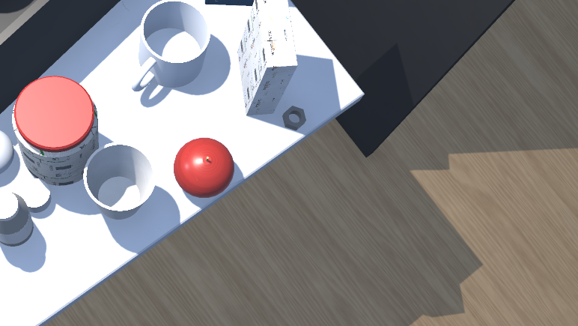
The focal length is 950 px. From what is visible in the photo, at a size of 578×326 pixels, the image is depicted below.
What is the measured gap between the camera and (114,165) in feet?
3.637

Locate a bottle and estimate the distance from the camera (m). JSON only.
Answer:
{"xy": [9, 218], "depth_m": 1.002}

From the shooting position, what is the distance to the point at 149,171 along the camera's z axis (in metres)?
1.073

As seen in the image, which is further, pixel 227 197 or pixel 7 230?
pixel 227 197

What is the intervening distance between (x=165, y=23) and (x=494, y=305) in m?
1.168

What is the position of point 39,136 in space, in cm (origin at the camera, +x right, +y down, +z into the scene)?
(-26.1, -2.8, 99.5)

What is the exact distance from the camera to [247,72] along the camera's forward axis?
1159 mm

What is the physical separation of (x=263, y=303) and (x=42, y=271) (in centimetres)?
92.0

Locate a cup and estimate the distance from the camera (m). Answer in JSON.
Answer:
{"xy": [119, 179], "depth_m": 1.142}

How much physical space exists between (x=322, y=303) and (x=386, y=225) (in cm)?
22.5

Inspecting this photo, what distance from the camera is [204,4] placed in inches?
48.32

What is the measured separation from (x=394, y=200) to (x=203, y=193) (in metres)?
1.031

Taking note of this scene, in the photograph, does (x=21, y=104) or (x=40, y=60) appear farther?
(x=40, y=60)

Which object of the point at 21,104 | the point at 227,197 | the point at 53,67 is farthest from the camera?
the point at 227,197

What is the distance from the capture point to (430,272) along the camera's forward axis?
6.755 ft

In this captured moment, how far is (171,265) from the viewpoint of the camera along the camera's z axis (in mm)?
1961

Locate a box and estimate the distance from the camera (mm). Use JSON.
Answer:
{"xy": [266, 54], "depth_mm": 1043}

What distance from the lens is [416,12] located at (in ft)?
5.156

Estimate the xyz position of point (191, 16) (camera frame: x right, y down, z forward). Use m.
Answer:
(-0.119, -0.179, 1.159)

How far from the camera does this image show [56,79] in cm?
101.5
